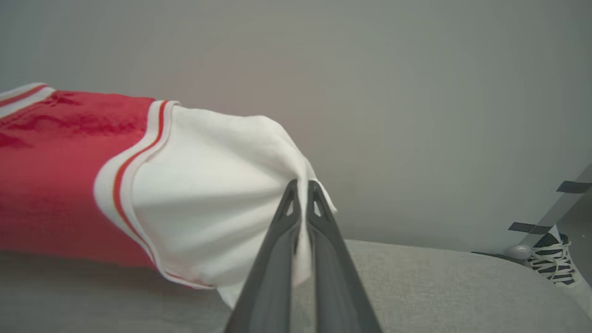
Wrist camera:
If I'm looking through this camera, how far away is the spot at pixel (437, 44)? Don't use digits.
twenty-four centimetres
From this vantage point, how far off is the spot at pixel (507, 200)? Don't use digits.
thirty-four centimetres
Find the distance between the spot at pixel (438, 254) and the spot at pixel (303, 53). Don't use digits.
twenty-nine centimetres
Let me check the distance from the spot at pixel (543, 17) to the spot at pixel (437, 44). Don't use digits.
ten centimetres
Under 40 centimetres from the camera, the spot at pixel (473, 259)?
yes
